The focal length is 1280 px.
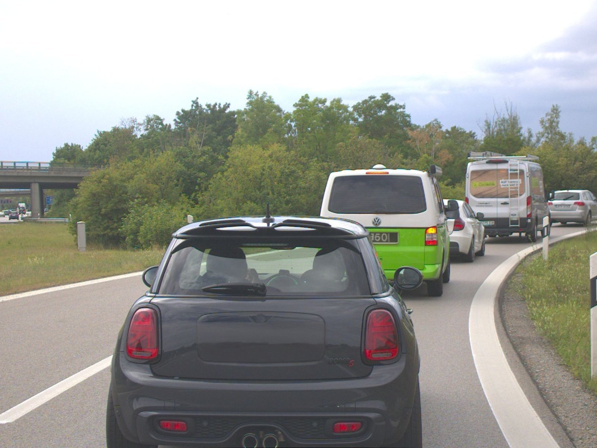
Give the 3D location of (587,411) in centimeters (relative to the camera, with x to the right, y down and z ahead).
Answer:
(217, 140, 964)

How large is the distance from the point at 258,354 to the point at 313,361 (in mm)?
302

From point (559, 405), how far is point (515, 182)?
27790 millimetres

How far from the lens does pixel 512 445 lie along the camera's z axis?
7972 millimetres

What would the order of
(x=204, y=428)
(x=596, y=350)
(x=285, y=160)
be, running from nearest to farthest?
(x=204, y=428)
(x=596, y=350)
(x=285, y=160)

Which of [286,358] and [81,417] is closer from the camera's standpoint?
[286,358]

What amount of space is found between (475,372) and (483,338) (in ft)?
9.15

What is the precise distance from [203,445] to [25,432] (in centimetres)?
223

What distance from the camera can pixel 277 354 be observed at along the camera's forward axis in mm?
6599

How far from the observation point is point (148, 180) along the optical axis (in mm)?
58332

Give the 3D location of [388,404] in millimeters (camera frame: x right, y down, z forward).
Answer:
(459, 915, 6521)

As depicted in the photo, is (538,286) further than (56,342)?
Yes

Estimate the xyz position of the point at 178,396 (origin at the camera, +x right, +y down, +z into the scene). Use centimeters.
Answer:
(-63, 89, 666)

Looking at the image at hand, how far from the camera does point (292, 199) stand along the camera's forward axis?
56.2 m

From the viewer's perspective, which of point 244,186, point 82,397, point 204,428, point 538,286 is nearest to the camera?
point 204,428

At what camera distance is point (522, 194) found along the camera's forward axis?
37114mm

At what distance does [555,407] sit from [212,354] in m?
4.09

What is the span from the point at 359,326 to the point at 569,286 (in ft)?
48.5

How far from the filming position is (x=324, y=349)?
21.6ft

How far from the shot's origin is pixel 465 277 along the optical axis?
77.6 ft

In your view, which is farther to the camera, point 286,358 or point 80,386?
point 80,386

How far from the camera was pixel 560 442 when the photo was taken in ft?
26.5

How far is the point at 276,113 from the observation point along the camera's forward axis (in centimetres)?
7118
